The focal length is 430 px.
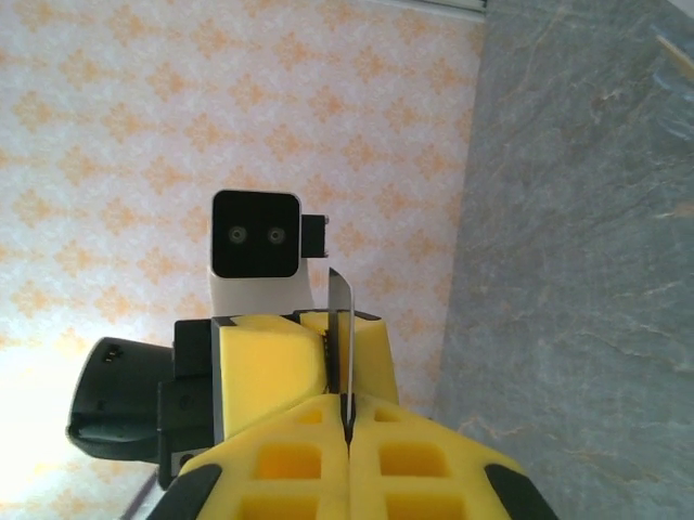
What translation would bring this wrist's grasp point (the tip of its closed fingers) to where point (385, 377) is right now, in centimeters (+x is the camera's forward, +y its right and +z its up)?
(4.4, 1.1, -0.4)

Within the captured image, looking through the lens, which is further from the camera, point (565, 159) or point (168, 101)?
point (168, 101)

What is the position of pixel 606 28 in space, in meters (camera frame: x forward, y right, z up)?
(0.363, 0.221, 0.197)

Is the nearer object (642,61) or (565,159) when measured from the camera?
(642,61)

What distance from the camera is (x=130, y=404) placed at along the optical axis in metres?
0.228

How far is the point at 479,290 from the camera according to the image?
22.08 inches

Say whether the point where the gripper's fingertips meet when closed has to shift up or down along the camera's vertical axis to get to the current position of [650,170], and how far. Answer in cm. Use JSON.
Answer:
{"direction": "up", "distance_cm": 9.8}

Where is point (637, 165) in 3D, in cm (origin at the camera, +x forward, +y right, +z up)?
(31.9, 21.7, 6.9)

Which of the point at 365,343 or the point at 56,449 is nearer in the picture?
the point at 365,343

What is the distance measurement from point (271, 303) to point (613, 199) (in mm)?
292

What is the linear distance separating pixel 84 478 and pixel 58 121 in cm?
57.5

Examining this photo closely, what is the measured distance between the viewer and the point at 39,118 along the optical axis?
62.5 cm

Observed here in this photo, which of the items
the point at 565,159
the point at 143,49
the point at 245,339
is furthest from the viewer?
the point at 143,49

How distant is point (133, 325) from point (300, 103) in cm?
44.6

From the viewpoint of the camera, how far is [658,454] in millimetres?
280

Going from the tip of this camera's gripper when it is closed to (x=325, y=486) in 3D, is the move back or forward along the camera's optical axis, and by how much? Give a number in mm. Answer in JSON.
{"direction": "back", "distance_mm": 35}

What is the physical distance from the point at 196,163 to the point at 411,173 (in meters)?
0.344

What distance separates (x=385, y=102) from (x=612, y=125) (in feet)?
1.310

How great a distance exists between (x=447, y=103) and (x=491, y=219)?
0.840ft

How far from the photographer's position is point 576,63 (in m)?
0.399

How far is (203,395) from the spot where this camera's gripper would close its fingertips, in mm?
107

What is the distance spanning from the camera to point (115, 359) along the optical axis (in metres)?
0.235

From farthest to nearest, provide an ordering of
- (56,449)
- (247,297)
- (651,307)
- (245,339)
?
(56,449)
(651,307)
(247,297)
(245,339)

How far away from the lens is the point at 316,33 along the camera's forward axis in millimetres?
659

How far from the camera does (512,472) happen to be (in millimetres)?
61

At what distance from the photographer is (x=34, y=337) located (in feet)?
2.167

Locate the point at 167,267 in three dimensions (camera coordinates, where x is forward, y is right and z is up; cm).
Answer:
(67.4, -29.3, -1.7)
